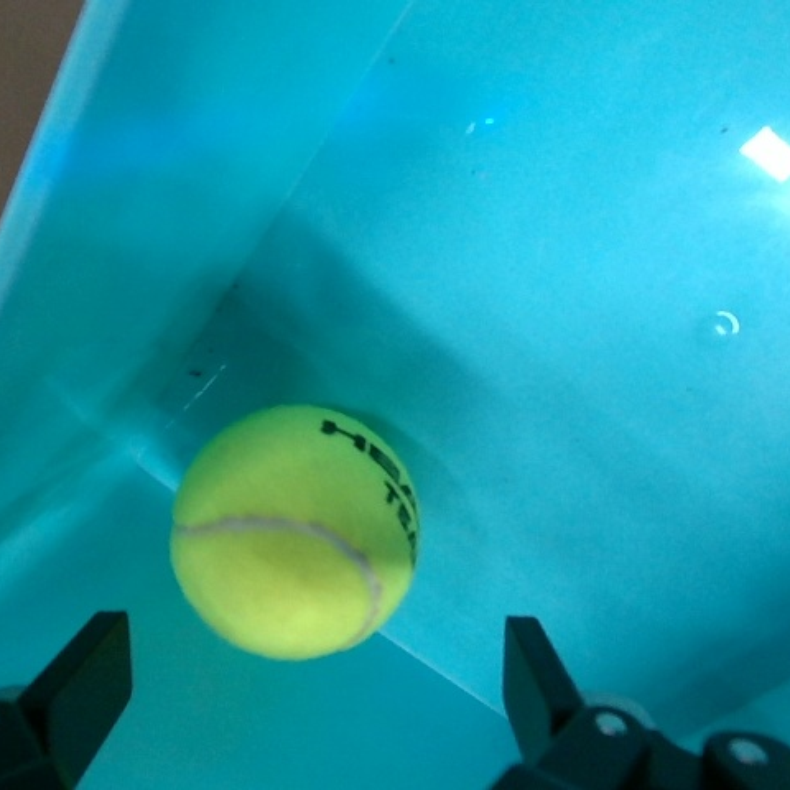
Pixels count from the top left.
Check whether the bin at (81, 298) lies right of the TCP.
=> No.
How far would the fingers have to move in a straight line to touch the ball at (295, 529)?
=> Around 0.027 m.
